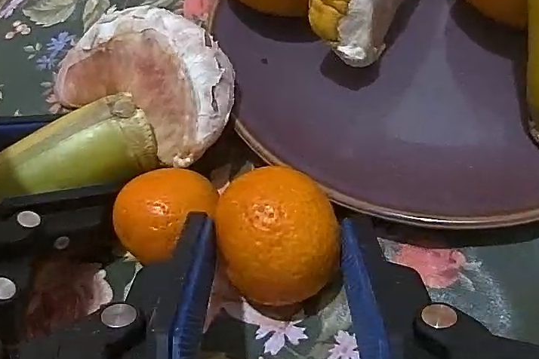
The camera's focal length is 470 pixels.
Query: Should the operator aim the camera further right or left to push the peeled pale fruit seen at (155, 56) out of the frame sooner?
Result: right
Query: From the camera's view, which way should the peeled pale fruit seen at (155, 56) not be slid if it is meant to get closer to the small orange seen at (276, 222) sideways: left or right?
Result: left
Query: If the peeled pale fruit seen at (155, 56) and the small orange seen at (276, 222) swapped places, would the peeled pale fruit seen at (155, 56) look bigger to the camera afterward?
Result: yes
